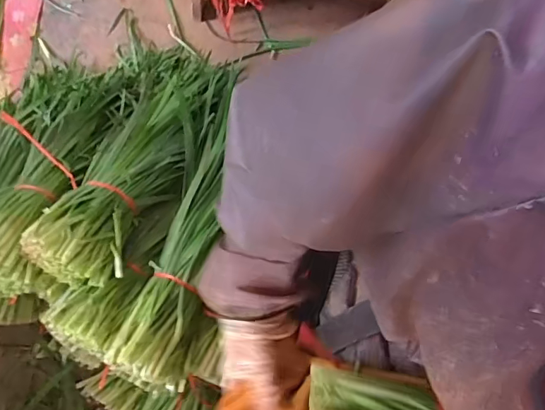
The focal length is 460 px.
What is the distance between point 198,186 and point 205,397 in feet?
1.063

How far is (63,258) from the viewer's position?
0.566 meters

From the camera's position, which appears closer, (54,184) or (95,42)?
(54,184)

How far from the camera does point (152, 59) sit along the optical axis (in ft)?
3.285

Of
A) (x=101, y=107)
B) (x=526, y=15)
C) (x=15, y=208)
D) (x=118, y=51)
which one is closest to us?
(x=526, y=15)

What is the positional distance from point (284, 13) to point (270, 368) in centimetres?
88.1

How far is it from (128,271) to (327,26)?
2.546ft

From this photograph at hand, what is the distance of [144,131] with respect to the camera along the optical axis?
2.303 ft

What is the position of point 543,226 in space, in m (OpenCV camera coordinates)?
(0.109, 0.009, 0.183)

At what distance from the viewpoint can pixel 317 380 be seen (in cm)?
42.5

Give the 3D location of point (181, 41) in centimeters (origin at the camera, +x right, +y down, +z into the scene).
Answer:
(-21.1, -38.1, 106.0)

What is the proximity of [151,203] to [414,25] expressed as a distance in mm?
529

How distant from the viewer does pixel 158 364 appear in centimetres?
53.1

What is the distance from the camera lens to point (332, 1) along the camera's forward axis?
108.8 cm

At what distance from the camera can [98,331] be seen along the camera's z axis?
58.9cm

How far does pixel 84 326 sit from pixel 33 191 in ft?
0.707

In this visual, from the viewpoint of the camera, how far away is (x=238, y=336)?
45.2 centimetres

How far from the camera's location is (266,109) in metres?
0.308

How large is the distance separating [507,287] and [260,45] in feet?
3.099

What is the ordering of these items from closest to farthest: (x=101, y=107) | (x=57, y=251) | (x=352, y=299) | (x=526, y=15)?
(x=526, y=15) → (x=352, y=299) → (x=57, y=251) → (x=101, y=107)

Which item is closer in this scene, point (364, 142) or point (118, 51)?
point (364, 142)

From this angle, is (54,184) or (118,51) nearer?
(54,184)

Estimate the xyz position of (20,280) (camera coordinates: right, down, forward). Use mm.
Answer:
(-339, 101, 612)
